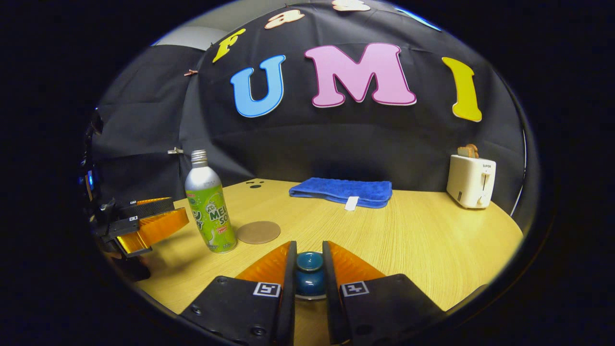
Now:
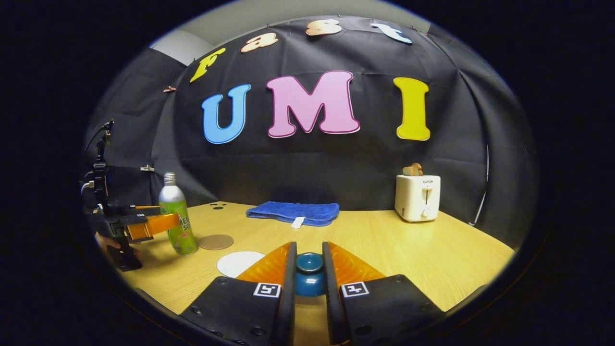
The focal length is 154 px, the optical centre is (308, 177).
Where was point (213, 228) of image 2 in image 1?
[253, 213]
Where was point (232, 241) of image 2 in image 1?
[279, 230]
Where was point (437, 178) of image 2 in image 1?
[493, 163]
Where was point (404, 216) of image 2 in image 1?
[460, 201]
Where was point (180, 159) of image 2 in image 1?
[212, 138]
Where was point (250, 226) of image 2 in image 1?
[296, 208]
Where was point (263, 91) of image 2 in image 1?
[301, 61]
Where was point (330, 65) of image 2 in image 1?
[372, 37]
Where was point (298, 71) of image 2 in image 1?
[338, 41]
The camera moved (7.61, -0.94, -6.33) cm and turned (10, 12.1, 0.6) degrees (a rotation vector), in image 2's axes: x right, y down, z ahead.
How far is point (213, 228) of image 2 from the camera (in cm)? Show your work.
Match in image 1: (253, 213)
Lens distortion: too large to triangulate
Depth by eye ≈ 44.6 cm
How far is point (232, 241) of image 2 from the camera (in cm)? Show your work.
Match in image 1: (279, 230)
Lens distortion: too large to triangulate
Depth by eye ≈ 35.7 cm
